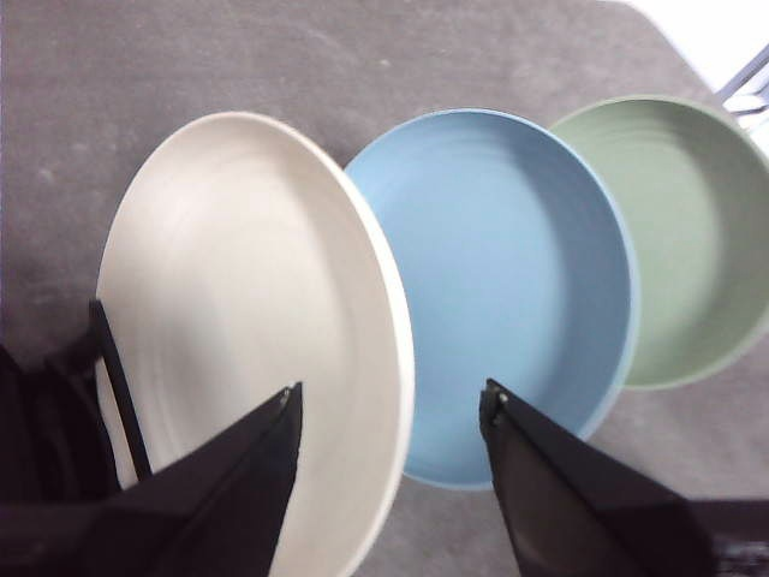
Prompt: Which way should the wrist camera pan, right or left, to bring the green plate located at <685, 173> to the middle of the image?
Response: right

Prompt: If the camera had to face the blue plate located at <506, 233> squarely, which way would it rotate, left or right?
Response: right

